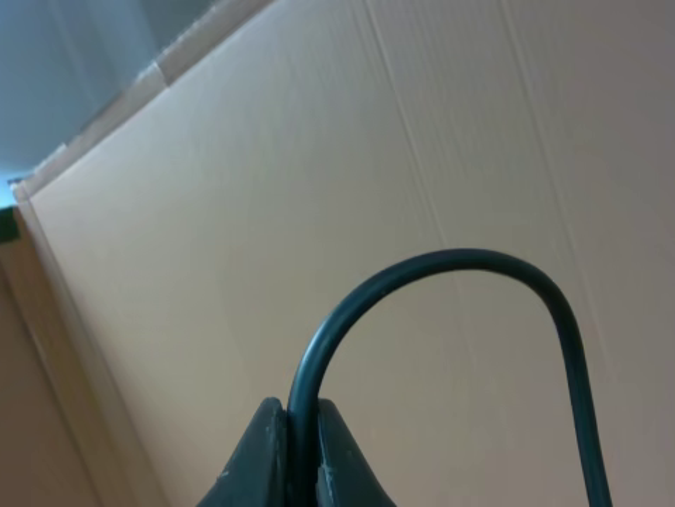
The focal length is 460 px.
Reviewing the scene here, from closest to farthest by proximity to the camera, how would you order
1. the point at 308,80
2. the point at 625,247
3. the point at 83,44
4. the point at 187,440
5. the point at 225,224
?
the point at 625,247 < the point at 308,80 < the point at 225,224 < the point at 187,440 < the point at 83,44

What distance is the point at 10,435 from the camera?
0.74 m

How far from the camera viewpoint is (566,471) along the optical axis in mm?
399

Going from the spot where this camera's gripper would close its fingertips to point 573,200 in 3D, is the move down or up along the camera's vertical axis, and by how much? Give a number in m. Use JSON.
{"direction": "up", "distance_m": 0.072}

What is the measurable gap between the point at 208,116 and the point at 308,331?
0.27 metres

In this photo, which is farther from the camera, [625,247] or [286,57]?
[286,57]

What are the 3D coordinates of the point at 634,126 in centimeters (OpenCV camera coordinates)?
(18.7, -8.0, 30.1)

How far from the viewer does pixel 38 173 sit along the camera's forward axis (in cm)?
76.7

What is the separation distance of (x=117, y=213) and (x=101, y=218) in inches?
2.10

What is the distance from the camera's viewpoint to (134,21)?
2.30 m

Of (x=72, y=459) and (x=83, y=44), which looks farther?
(x=83, y=44)

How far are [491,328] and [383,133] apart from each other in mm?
190

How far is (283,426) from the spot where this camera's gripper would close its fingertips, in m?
0.01

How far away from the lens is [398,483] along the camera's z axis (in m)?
0.51

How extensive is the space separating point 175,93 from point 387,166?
0.950ft

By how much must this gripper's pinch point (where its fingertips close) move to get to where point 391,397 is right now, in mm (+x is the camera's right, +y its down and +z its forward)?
(63, 115, 386)

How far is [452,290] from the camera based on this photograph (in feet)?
1.33

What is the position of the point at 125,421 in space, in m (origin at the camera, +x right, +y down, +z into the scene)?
(-0.422, 0.335, 0.873)

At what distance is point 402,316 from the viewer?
442 millimetres

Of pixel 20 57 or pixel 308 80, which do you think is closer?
pixel 308 80

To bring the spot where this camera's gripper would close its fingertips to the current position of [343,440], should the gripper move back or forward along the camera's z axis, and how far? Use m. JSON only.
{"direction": "back", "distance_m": 0.021}

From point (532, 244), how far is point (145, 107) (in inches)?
18.80

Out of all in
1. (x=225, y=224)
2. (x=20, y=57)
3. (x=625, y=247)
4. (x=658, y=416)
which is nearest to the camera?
(x=625, y=247)

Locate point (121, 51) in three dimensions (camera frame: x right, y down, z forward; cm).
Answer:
(-116.5, -109.0, 235.6)

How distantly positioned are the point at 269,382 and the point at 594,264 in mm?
403

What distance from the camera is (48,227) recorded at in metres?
0.82

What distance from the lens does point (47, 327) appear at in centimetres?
81.4
